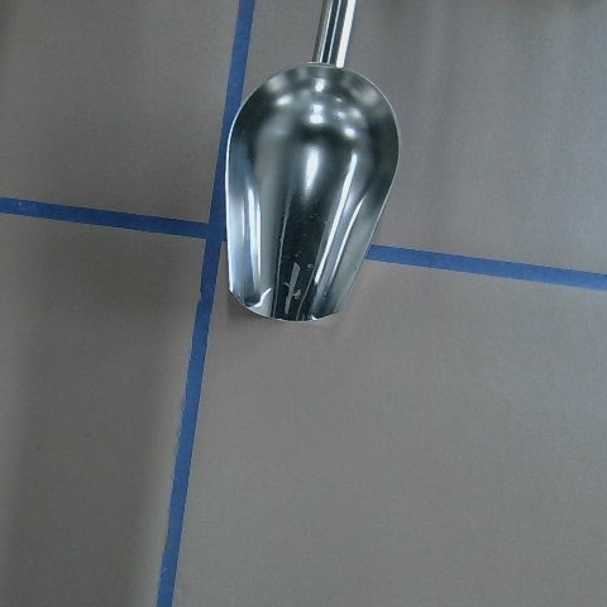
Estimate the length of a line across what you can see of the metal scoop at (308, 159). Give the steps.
True size ≈ 9.6 cm
Opposite edges: (228, 152), (396, 167)
Size in pixels = √((396 - 228)² + (167 - 152)²) = 169 px
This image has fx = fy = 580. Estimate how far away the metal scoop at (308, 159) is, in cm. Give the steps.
Distance = focal length × true size / size in pixels = 580 × 9.6 / 169 = 32.9 cm
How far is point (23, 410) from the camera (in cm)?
37.3
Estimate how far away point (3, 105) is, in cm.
37.5
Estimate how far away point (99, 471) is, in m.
0.371
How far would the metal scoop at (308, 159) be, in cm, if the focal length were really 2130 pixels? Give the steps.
Distance = focal length × true size / size in pixels = 2130 × 9.6 / 169 = 121.0 cm
